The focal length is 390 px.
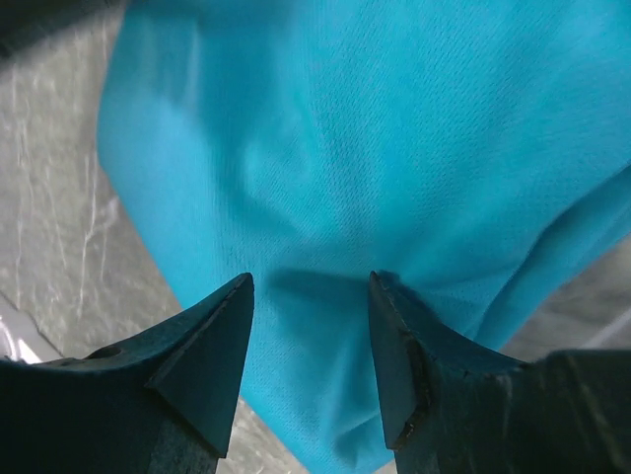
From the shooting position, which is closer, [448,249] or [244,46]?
[448,249]

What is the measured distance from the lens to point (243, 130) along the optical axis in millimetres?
153

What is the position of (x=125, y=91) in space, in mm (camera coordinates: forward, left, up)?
(194, 100, 73)

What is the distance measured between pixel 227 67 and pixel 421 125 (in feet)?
0.270

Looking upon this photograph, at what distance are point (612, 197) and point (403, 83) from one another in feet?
0.219

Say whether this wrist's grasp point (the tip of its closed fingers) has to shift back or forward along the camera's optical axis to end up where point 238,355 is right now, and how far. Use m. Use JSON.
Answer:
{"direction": "back", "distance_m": 0.026}

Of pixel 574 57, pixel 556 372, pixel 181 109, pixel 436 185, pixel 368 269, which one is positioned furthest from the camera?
pixel 181 109

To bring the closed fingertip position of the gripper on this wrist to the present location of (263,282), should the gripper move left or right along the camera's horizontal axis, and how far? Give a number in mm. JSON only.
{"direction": "left", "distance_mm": 20}

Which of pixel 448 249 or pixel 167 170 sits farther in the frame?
pixel 167 170

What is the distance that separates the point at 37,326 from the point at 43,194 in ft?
0.695

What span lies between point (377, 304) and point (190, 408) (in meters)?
0.063

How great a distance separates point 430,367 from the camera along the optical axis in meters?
0.067

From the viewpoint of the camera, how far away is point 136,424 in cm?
6.0

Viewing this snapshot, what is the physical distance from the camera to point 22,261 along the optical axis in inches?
17.78

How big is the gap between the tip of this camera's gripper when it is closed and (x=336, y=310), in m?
0.017

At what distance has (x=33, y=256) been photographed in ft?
1.388

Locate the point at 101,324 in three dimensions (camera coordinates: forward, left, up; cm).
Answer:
(35.8, 20.7, -8.3)

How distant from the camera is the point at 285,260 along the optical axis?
0.158 metres

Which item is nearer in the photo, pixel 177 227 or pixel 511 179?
pixel 511 179

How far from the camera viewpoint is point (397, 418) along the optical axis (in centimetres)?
8.8

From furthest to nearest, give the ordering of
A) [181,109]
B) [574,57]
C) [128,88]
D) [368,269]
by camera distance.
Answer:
[128,88]
[181,109]
[368,269]
[574,57]

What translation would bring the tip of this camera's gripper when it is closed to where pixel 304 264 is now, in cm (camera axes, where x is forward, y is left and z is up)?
(0.6, 0.2, 0.7)

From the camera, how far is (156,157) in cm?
18.8

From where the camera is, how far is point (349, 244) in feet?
0.473

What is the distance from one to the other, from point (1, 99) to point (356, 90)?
40.5cm

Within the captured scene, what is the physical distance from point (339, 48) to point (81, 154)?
260mm

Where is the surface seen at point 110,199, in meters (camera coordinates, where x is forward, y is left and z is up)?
(0.287, 0.159, 0.026)
